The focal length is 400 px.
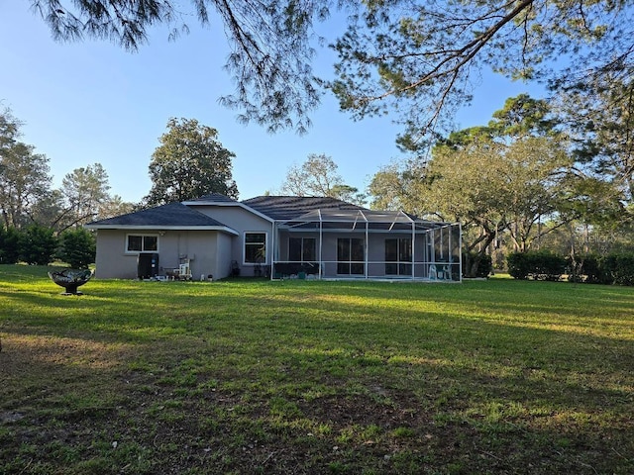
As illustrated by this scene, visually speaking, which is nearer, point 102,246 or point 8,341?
point 8,341

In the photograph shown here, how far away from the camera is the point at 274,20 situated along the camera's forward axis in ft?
16.1

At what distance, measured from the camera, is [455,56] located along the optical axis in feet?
19.4

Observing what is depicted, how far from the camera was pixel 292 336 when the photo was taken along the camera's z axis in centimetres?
529

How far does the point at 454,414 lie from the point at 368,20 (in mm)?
5051

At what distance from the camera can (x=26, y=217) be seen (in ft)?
139

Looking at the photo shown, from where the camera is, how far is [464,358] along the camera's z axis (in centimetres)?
447

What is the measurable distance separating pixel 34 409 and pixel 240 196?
29.8 metres

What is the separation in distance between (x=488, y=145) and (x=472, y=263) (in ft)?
20.3

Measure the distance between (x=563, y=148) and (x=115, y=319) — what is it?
11.3 meters

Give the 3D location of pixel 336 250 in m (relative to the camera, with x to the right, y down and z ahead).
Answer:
(0.90, 0.62, 18.45)

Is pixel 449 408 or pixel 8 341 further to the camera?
pixel 8 341

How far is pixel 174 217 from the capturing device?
595 inches

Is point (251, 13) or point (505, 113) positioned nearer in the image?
point (251, 13)

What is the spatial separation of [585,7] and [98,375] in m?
7.68

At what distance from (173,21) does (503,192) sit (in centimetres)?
1800

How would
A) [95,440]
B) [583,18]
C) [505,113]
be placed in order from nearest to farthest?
[95,440], [583,18], [505,113]

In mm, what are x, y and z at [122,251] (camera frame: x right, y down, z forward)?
(-7180, 530, 14688)

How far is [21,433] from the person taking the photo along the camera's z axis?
255cm

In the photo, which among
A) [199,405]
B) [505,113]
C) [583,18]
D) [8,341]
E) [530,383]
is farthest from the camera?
[505,113]

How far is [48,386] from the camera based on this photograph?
335 centimetres

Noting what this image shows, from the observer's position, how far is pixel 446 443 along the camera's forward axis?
255 centimetres

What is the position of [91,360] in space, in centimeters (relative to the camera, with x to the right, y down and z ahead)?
(-232, 127, 409)
